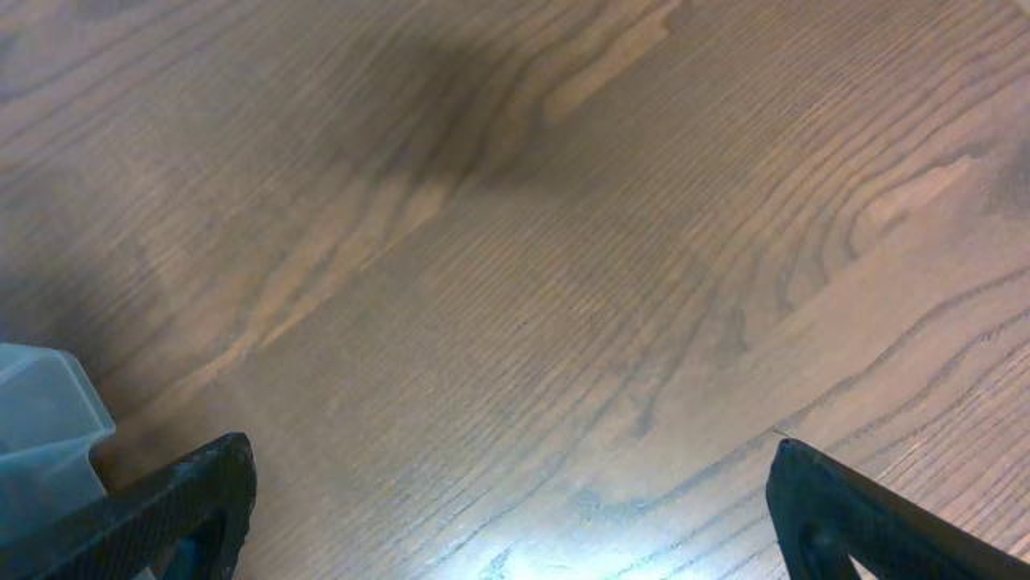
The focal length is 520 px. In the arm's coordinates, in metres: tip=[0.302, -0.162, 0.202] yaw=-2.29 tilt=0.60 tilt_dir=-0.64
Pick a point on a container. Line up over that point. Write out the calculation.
Container: pixel (39, 421)
Spot straight below the gripper: (531, 410)
Gap right in the picture ≈ -0.289 m
Gap up in the picture ≈ -0.011 m
Picture right, in the arm's axes = (cos(yaw), sin(yaw)) = (cos(-2.29), sin(-2.29)) = (-0.659, -0.752)
Picture up, in the arm's axes = (-sin(yaw), cos(yaw)) = (0.752, -0.659)
Move = gap right × picture right + gap up × picture up = -0.289 × (-0.659, -0.752) + (-0.011) × (0.752, -0.659) = (0.182, 0.225) m
Goal = tip + move = (0.302, -0.162) + (0.182, 0.225) = (0.484, 0.063) m
Length of the move = √(0.182² + 0.225²) = 0.289 m
Lined up before moving (within 0.02 m)? 0.289 ≥ 0.02, so no
